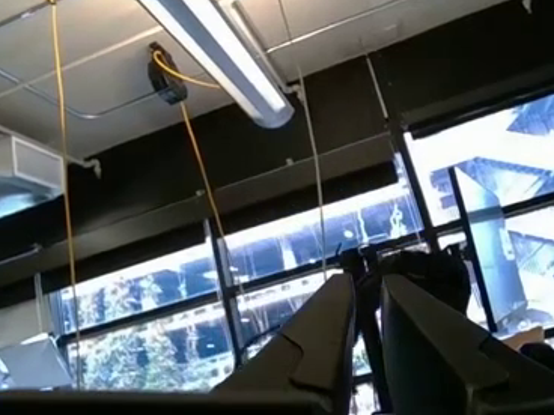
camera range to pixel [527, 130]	3.0 m.
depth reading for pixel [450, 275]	0.7 m.
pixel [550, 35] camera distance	2.9 m.
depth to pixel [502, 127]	3.0 m.
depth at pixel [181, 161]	3.6 m.
